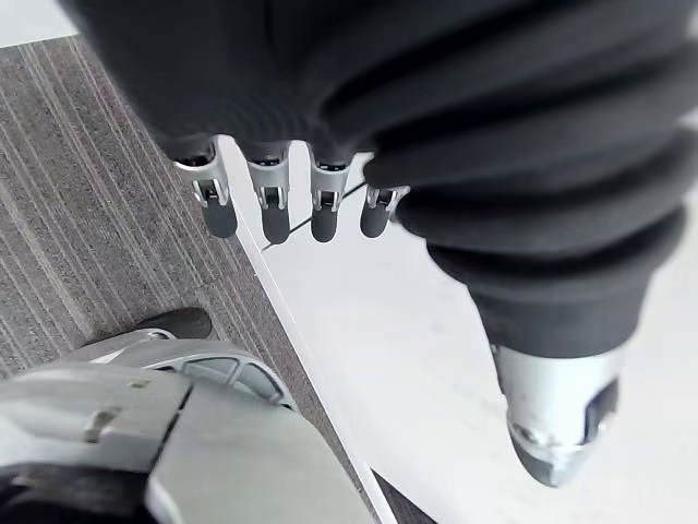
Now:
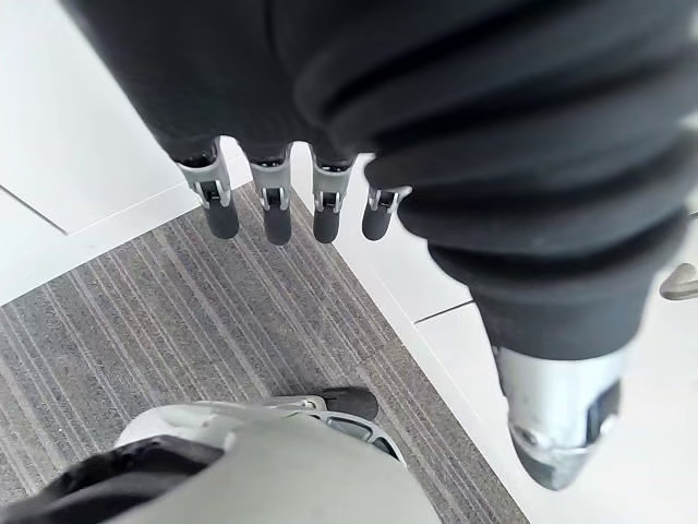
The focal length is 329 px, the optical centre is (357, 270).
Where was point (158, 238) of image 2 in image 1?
out of view
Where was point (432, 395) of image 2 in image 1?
[277, 329]
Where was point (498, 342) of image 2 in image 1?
on the gripper
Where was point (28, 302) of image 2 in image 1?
out of view
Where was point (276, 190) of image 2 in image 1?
on the gripper
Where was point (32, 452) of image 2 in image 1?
out of view
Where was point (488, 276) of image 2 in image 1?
on the gripper
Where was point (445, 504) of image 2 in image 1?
hidden
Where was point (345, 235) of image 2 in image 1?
hidden
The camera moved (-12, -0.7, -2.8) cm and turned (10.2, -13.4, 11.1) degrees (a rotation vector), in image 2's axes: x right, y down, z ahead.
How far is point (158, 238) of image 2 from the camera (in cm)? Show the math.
Match in image 1: out of view, so can't triangulate
Estimated depth ≈ 61.8 cm
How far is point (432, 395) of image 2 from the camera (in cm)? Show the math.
Match in image 1: (277, 329)
Lens distortion: small
Without the rotation = (277, 329) rotated by (-10.2, 13.4, -11.1) degrees = (372, 397)
Parallax in x = 372 − 432 = -60 px
Pixels from centre = 372 − 357 = 15 px
Depth = (focal length × move right − pixels from centre × move ahead) ÷ parallax = (329 × (-12) − 15 × (-2.8)) ÷ (-60) = (-3948 − (-42)) ÷ (-60) = -3906 ÷ (-60) = 65.1 cm
